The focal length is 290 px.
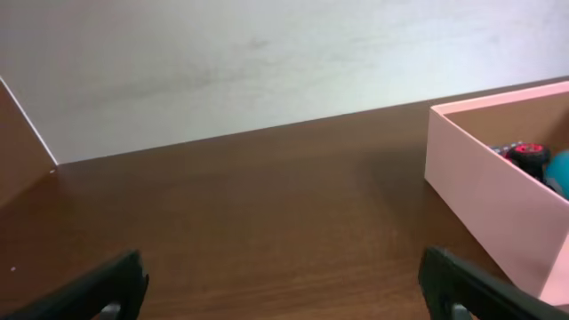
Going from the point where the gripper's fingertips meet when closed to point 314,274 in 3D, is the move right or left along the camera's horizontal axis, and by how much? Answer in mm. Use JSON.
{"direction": "right", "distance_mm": 29}

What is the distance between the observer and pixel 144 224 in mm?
405

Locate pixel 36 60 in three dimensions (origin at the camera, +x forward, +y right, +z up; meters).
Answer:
(0.549, -0.479, 0.192)

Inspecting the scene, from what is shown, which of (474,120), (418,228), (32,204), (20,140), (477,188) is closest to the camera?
(477,188)

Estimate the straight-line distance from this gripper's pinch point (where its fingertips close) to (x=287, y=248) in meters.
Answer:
0.235

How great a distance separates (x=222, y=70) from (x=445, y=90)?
46.2 cm

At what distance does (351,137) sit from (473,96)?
0.285 meters

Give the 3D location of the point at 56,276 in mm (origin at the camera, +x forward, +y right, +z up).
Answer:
(345, -277, -141)

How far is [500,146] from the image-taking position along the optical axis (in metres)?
0.358

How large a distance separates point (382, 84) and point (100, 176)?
59.5cm

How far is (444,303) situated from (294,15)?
0.537 metres

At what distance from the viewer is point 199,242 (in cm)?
35.5

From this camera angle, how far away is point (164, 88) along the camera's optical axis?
0.582m

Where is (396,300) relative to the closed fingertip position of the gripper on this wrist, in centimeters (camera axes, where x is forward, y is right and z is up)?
(15.4, 9.8, -8.7)

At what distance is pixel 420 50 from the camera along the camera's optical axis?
0.559 metres

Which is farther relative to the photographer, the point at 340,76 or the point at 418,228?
the point at 340,76

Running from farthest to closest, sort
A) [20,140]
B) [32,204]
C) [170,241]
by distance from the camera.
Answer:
[20,140] > [32,204] > [170,241]

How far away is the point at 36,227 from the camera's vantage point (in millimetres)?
448

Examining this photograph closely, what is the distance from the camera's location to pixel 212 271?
311mm

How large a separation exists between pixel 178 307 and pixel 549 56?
779mm

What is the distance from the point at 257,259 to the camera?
317 mm

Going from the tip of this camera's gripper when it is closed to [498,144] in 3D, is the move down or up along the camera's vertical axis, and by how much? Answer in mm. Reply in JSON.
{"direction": "up", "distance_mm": 54}

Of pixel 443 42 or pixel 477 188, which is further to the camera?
pixel 443 42

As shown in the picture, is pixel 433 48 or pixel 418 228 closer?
pixel 418 228

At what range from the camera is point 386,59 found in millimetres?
566

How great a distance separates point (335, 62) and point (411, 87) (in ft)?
0.556

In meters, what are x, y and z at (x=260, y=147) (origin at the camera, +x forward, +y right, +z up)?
(0.555, -0.048, 0.026)
